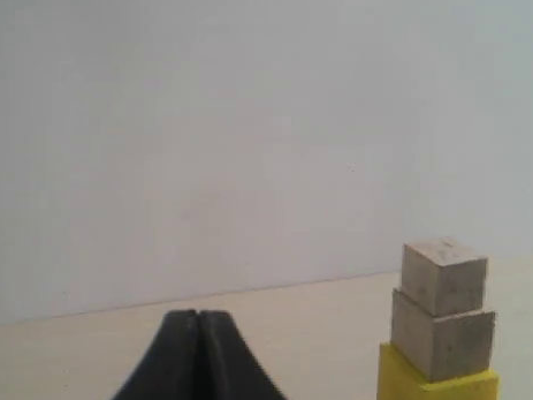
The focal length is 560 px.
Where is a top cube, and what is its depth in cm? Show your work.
Location: (443, 272)
Endpoints: (443, 239), (443, 315)
Span in pixels = 315 - 239 = 76 px
True span ≈ 5.3 cm
Distance = focal length · true span / span in pixels = 560 · 5.3 / 76 = 39.1 cm
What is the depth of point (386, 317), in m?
0.731
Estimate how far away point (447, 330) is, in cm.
38.5
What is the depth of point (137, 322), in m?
0.742
